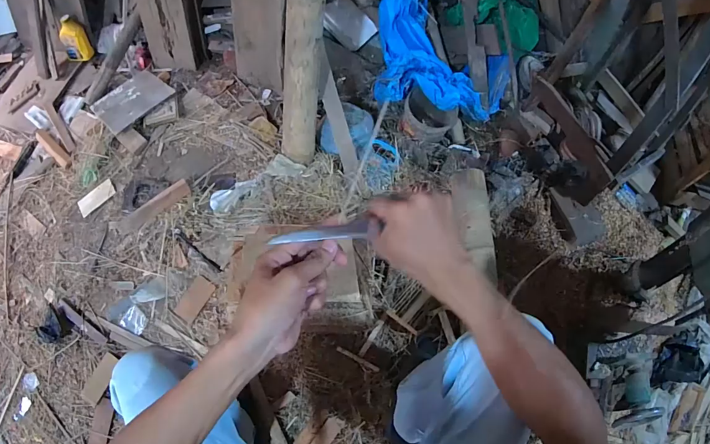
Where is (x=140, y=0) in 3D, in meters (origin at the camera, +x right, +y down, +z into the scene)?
(-0.685, -0.696, 0.931)

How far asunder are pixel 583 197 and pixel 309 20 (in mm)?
896

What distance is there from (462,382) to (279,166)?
28.69 inches

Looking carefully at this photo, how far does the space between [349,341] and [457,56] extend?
860 mm

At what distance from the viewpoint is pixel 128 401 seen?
0.309 meters

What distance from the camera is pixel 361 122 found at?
3.289 feet

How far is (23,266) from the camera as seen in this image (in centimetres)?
79.5

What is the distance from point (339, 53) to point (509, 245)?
746mm

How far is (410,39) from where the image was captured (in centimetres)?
90.5

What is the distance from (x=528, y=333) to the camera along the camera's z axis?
333 millimetres

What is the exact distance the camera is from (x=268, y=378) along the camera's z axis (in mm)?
750

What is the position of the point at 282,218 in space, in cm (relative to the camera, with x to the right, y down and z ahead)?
(-17.1, -0.8, 89.6)

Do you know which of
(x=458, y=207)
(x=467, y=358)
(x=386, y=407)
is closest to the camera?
(x=467, y=358)

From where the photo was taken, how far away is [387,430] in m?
0.753

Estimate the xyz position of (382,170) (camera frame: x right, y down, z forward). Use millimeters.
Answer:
(71, -131, 966)

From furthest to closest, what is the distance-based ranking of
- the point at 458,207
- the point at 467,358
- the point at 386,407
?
the point at 458,207 > the point at 386,407 > the point at 467,358

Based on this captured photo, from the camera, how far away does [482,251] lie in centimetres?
80.0

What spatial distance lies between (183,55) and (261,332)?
1.122 m

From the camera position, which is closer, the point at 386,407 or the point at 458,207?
the point at 386,407

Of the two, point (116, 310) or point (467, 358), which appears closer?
point (467, 358)

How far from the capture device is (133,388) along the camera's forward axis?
31.4 centimetres

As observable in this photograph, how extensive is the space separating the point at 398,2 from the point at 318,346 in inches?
33.23
